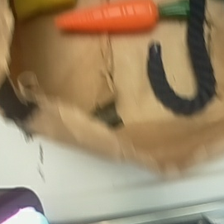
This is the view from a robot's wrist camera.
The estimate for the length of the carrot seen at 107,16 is 9.5 centimeters.
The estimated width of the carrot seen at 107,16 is 2.7 centimeters.
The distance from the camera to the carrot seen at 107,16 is 24.8 centimeters.
